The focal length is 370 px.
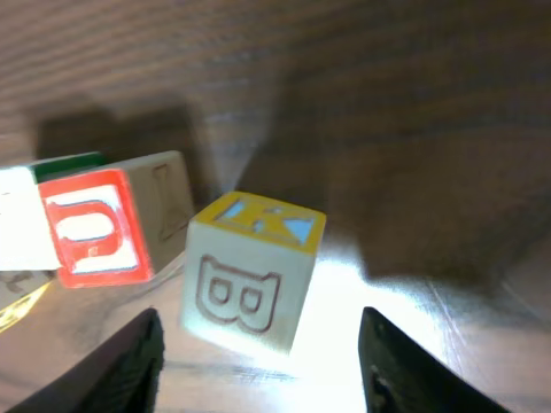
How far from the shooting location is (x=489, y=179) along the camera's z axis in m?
0.095

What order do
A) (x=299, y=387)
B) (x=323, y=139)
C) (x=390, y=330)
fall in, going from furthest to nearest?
(x=299, y=387)
(x=323, y=139)
(x=390, y=330)

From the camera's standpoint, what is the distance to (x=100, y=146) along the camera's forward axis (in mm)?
120

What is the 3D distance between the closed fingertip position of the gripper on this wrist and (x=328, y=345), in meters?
0.035

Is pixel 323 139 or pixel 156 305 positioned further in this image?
pixel 156 305

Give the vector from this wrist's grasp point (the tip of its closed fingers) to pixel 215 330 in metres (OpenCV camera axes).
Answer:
(-0.009, -0.004, -0.005)

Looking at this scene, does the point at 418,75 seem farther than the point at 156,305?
No

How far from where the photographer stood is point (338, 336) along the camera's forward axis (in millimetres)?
118

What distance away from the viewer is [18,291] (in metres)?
0.129

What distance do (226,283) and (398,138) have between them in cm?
5.7

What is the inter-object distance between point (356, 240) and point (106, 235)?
68 mm

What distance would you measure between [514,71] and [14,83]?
149mm

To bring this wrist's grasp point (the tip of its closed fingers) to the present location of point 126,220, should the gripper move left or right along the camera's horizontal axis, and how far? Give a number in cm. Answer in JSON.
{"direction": "left", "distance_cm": 3.1}

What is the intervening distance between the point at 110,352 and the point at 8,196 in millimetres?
58

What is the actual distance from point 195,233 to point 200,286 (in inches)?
0.51

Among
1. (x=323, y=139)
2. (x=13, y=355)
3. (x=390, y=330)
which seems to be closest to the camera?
(x=390, y=330)

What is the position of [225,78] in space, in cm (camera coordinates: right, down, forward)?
(-1.4, -3.6, 10.4)

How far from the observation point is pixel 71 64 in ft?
0.376

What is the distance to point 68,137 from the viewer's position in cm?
12.2

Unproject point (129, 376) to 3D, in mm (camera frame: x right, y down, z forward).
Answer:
(-29, 33, 71)

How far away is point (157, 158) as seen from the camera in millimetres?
104

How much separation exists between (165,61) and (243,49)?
24 mm

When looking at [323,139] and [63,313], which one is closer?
[323,139]

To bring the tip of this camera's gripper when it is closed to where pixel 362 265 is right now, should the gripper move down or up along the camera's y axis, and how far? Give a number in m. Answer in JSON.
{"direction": "up", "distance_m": 0.017}

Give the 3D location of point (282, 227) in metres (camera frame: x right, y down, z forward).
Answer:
(0.002, 0.005, 0.091)

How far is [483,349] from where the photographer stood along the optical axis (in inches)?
4.25

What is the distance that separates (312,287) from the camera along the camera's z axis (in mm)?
116
